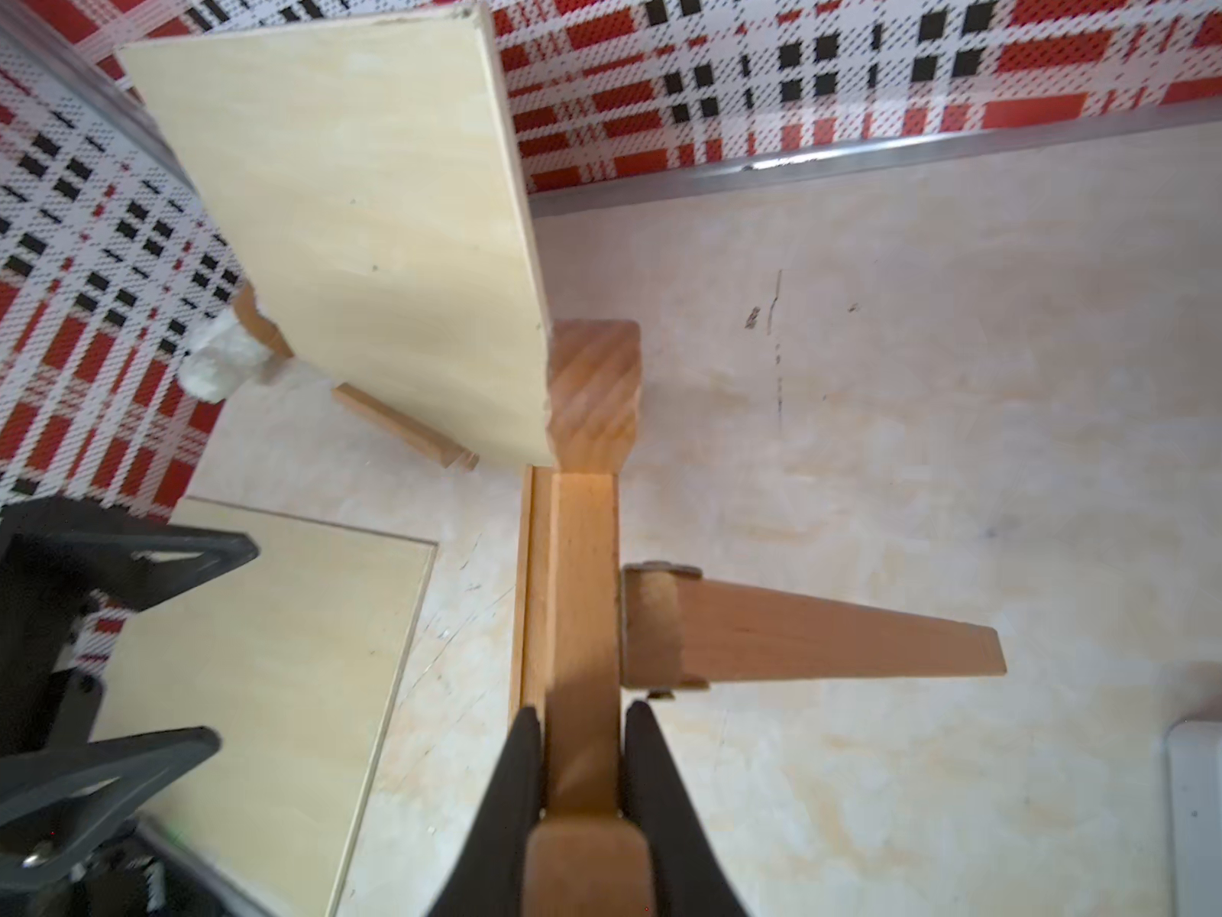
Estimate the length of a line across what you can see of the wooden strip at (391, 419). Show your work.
True size ≈ 18.0 cm
Edge pixels: (336, 385), (472, 468)
Apparent size = √((472 - 336)² + (468 - 385)²) = 159 px
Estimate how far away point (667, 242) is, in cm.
53.5
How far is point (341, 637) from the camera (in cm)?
51.5
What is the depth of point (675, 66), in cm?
50.5
